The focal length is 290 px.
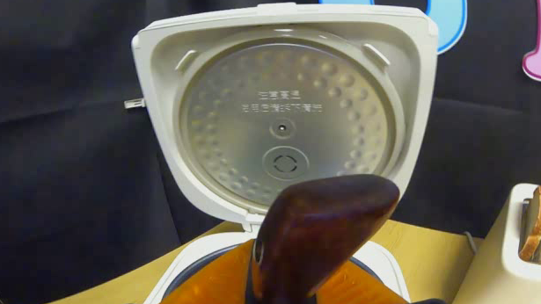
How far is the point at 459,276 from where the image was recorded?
1.144 feet

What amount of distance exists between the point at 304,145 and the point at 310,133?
14 mm

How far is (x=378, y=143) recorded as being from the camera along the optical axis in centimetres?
22.7

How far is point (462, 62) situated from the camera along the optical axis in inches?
14.93

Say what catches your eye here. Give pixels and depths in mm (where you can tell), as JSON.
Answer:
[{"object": "toaster", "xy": [517, 274]}, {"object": "wooden spoon", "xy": [320, 223], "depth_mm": 68}]

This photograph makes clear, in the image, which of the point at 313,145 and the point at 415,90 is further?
the point at 313,145

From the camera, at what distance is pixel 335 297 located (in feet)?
0.297

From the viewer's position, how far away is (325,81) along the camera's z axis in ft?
0.664

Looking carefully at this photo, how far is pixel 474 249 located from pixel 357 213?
1.762 ft

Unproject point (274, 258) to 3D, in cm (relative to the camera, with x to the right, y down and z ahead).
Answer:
(0.1, 3.7, 8.0)

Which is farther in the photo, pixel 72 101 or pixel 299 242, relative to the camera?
pixel 72 101

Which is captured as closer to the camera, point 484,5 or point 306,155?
point 306,155

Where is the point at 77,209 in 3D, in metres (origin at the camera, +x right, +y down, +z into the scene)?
(-0.635, 0.242, 0.755)

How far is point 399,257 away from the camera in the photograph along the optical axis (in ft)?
1.339

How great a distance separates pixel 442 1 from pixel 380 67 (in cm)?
36.8

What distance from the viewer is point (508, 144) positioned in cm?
37.9

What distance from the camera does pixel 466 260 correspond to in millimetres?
384

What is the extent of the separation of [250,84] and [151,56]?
0.275 ft
